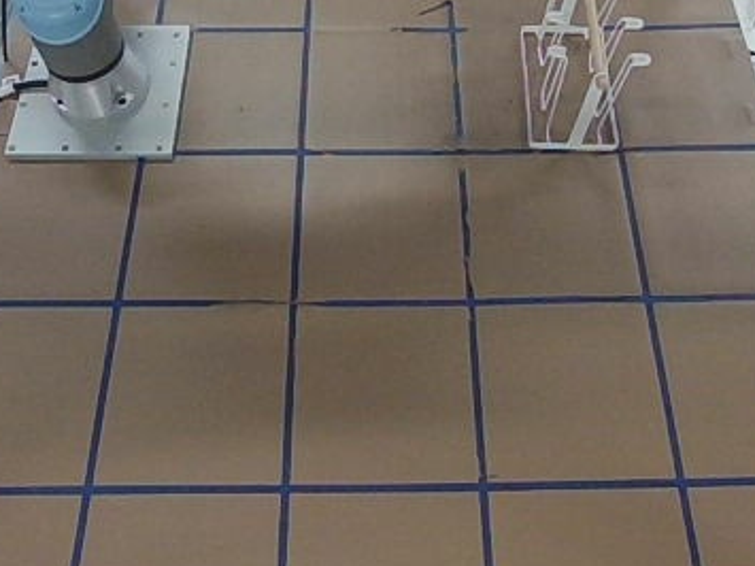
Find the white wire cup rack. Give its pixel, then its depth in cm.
(577, 69), 123.7 cm
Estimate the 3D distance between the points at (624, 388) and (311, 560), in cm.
43.8
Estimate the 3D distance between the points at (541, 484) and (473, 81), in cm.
60.6
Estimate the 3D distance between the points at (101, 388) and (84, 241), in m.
0.219
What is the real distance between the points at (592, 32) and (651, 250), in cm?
31.1
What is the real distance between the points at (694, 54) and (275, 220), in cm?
72.0
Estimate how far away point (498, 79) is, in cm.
124.6
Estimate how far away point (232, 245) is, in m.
1.107
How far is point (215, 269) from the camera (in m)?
1.089
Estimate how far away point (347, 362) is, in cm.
102.2
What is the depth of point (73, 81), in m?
1.140
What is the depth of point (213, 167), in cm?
117.2
